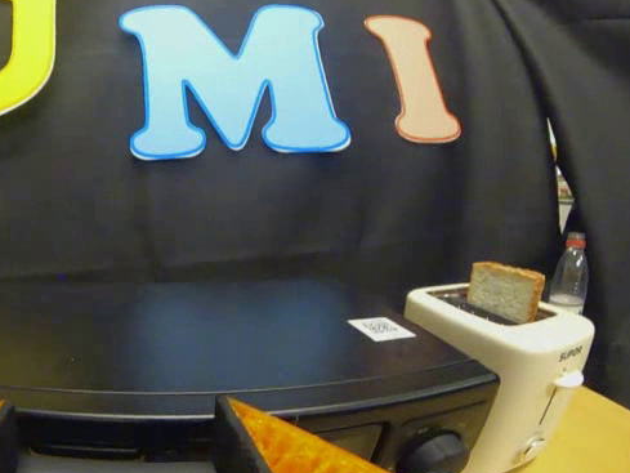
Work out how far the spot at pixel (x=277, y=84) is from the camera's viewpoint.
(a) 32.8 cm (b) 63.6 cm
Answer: b
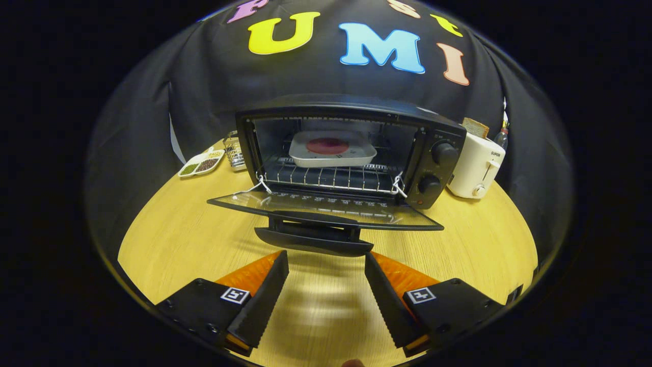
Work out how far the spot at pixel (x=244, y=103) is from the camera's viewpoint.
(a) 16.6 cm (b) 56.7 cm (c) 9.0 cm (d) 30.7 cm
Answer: b
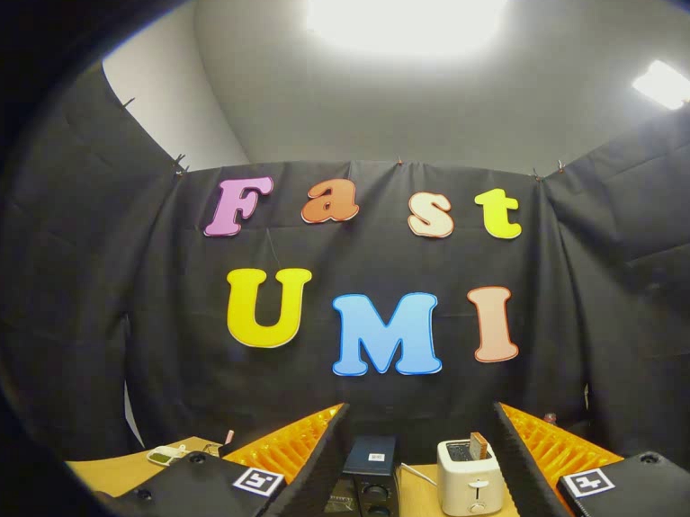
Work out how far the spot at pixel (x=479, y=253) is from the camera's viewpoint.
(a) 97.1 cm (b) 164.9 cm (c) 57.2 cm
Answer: a
